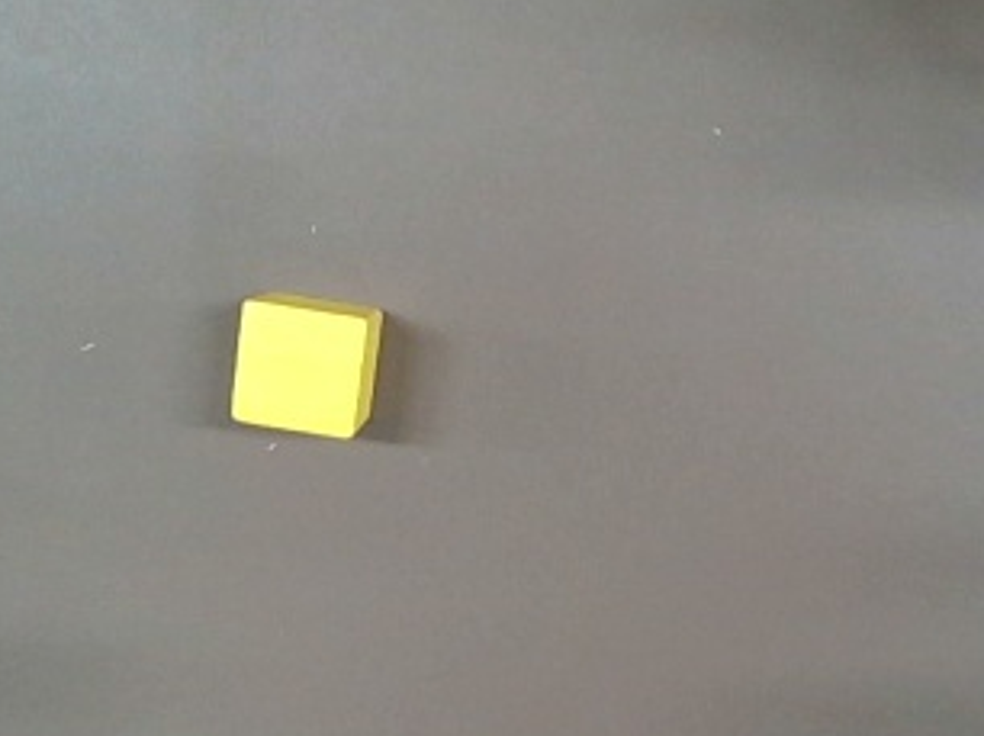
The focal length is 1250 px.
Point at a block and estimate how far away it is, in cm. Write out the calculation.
Position in the image: (307, 368)
Edge pixels: (235, 356), (375, 373)
Apparent span = √((375 − 235)² + (373 − 356)²) = 141 px
Actual span ≈ 5.6 cm
Distance from the camera = focal length × actual span / apparent span = 1250 × 5.6 / 141 = 49.6 cm
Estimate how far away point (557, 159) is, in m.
0.520
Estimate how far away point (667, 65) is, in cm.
51.0
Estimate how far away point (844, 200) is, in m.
0.521
